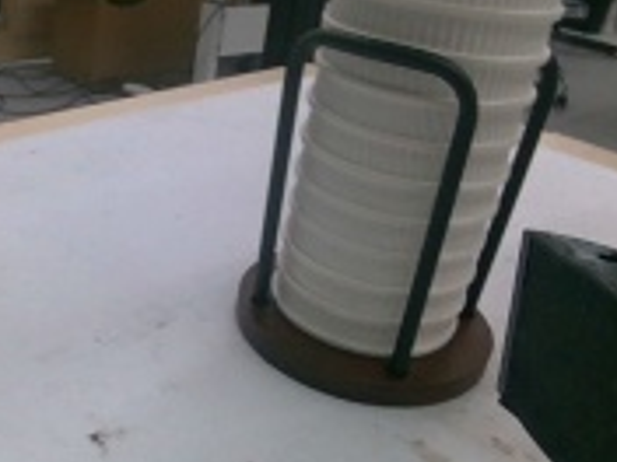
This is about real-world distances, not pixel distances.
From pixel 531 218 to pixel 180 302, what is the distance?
257mm

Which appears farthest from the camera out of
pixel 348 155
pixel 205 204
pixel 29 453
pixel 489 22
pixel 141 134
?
pixel 141 134

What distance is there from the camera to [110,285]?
13.05 inches

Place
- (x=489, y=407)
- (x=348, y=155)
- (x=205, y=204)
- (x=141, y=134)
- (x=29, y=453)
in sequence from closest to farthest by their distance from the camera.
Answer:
(x=29, y=453), (x=348, y=155), (x=489, y=407), (x=205, y=204), (x=141, y=134)

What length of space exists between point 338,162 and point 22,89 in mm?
2491

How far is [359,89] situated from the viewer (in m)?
0.267

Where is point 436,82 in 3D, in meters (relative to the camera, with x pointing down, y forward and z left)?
(-0.047, 0.256, -0.039)

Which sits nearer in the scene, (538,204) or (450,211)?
(450,211)

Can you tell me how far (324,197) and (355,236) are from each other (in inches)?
0.72

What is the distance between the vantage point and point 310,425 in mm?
273

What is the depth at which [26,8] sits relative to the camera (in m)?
2.726

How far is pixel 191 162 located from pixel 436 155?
0.250m

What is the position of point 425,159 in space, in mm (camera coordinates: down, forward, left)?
(-24, 266, -37)

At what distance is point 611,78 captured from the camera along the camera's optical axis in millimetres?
4202

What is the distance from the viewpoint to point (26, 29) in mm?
2756

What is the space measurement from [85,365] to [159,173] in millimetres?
204

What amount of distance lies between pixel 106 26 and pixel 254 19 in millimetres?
516

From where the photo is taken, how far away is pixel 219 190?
17.73 inches

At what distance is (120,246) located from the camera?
0.365 metres

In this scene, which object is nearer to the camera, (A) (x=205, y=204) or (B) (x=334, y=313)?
(B) (x=334, y=313)

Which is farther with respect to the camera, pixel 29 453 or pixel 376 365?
pixel 376 365

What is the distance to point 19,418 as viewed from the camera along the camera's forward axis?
24.2cm

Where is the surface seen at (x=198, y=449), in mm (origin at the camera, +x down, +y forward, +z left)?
(73, 248, 37)
